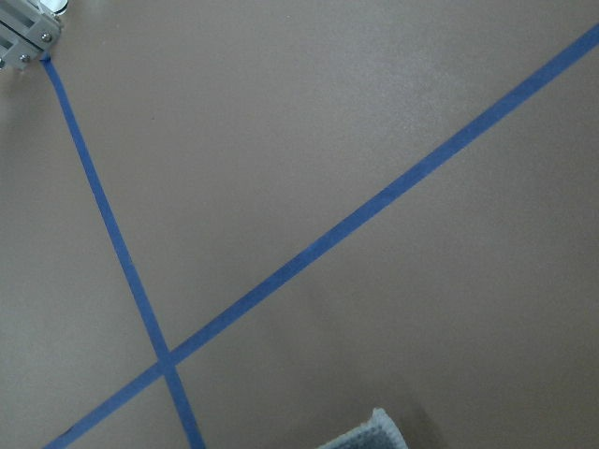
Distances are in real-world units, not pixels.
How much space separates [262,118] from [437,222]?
0.149 meters

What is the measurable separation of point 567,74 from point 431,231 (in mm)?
115

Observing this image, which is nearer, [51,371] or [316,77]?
[316,77]

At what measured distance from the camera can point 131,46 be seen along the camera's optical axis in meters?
0.407

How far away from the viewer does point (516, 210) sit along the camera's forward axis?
9.05 inches

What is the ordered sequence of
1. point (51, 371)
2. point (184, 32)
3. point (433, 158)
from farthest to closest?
point (184, 32) > point (51, 371) > point (433, 158)

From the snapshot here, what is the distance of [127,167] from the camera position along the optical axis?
0.361 m

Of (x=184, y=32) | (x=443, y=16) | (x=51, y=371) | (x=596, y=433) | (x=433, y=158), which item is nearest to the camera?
(x=596, y=433)

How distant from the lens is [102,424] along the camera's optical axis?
29.7 centimetres

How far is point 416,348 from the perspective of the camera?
0.230 meters

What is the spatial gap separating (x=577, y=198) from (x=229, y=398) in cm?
22.4

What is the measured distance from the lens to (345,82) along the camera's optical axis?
0.973 feet

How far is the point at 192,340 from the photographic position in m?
0.287

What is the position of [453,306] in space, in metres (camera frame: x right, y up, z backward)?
(0.081, -0.044, -0.229)

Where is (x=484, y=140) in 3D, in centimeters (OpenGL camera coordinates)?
(10.6, 4.7, -24.7)

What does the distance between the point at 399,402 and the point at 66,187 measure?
0.330 metres

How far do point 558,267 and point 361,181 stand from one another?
0.383 feet

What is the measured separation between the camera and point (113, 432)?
29.1cm

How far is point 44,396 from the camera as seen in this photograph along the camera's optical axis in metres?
0.326

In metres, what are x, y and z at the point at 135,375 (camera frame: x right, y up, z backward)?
(-0.113, -0.105, -0.298)

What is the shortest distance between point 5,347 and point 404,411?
1.080 ft

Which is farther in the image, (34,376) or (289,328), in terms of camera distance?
(34,376)
